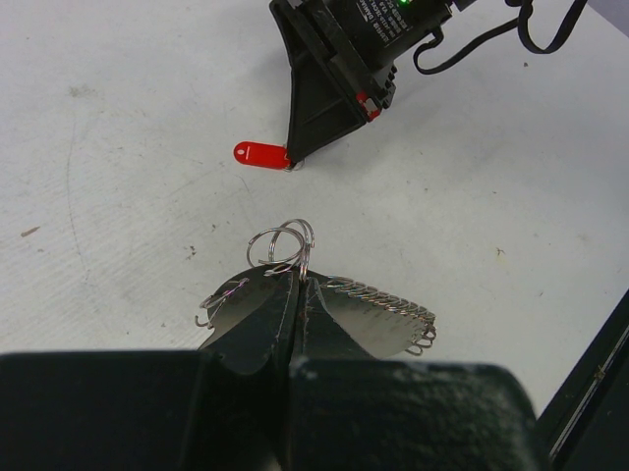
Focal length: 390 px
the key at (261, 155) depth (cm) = 32.9
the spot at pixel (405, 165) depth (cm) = 36.0
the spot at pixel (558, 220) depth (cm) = 37.1
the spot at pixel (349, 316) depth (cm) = 16.5
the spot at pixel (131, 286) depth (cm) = 27.3
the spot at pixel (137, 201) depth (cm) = 29.7
